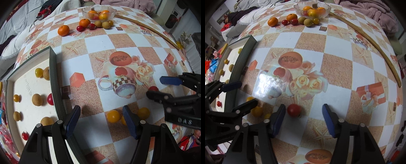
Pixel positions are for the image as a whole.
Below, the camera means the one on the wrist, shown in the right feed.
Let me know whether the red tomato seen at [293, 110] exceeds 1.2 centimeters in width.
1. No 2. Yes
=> 2
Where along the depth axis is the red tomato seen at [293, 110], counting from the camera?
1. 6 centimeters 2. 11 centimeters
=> 2
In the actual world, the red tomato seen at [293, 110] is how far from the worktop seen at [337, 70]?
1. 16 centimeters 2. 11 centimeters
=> 2
